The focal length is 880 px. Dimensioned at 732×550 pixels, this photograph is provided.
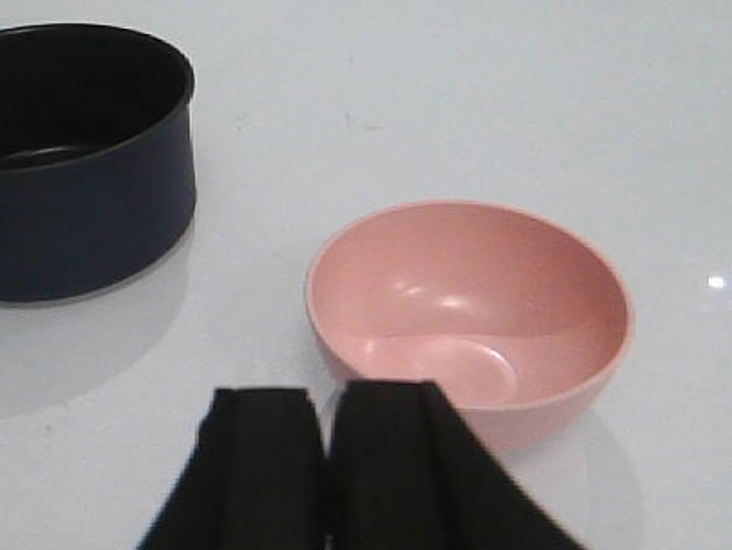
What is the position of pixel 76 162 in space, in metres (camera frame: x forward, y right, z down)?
(0.395, -0.133, -0.052)

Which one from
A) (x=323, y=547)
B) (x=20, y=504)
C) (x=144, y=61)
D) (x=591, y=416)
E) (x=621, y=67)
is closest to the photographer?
(x=323, y=547)

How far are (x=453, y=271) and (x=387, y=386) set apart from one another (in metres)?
0.325

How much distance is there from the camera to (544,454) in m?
0.383

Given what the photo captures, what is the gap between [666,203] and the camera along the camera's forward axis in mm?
534

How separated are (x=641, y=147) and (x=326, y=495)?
1.748 ft

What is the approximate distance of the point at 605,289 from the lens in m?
0.384

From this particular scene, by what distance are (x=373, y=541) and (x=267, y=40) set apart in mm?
669

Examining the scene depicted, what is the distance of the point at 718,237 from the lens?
507mm

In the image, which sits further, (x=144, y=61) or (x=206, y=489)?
(x=144, y=61)

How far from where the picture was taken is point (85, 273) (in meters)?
0.443

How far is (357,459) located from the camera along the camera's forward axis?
93mm

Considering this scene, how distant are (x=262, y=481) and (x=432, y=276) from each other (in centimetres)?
34.4

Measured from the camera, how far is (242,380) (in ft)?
1.346

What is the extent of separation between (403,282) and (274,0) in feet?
1.442

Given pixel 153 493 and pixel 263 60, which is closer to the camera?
pixel 153 493

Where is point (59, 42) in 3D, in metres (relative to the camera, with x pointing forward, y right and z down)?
(0.521, -0.187, -0.142)

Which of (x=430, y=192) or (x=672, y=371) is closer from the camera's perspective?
(x=672, y=371)

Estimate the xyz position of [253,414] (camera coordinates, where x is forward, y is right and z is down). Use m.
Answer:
(0.104, -0.013, 0.016)

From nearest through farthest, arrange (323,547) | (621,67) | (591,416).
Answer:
(323,547), (591,416), (621,67)

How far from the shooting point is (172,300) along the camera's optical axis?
17.85 inches

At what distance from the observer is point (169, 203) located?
464mm
